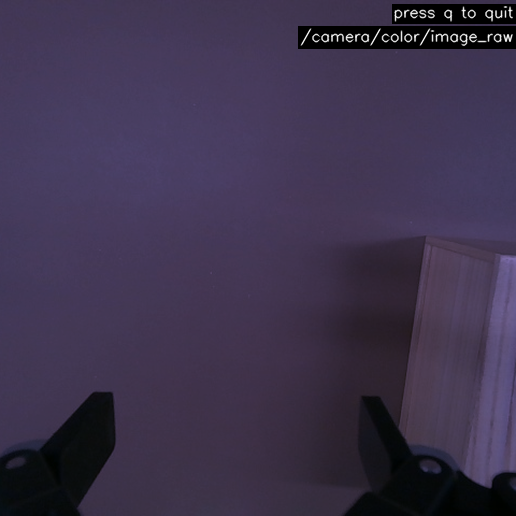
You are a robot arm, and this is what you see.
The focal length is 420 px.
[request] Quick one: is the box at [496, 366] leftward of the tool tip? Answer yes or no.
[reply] no
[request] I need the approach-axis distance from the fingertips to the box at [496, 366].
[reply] 9.3 inches
